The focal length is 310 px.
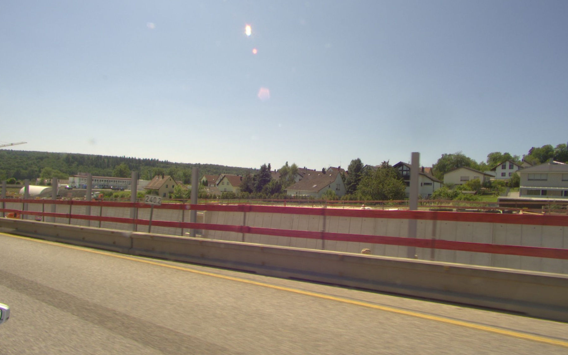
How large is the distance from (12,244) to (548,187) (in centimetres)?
7636

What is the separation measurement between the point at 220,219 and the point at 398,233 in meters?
23.5

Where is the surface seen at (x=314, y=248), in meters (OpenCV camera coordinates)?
(3.44, 7.69, 34.59)

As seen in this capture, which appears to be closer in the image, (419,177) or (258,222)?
(419,177)

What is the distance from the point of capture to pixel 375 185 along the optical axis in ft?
197

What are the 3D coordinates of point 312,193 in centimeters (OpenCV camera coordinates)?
(654, 346, 7028)

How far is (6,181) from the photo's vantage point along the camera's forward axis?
28.3 meters

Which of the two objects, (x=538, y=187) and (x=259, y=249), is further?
(x=538, y=187)

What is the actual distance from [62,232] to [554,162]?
79202mm

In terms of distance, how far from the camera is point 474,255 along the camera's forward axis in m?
26.7

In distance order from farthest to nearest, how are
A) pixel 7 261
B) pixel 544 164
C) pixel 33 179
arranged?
pixel 544 164
pixel 33 179
pixel 7 261

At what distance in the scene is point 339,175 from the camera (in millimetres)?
76382

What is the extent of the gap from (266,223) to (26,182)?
23734mm

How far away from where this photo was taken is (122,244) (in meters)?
7.63

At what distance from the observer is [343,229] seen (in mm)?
33494

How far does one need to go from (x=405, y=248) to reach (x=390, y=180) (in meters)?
35.2

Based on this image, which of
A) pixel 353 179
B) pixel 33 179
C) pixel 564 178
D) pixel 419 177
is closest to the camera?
pixel 419 177

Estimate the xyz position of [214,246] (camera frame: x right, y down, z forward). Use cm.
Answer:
(-927, 894, 4106)

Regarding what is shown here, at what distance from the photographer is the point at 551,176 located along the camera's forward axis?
58529 millimetres

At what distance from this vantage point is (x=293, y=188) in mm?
73918

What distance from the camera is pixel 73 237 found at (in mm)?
8887

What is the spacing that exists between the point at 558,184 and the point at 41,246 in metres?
76.2

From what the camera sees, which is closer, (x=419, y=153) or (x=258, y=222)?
(x=419, y=153)
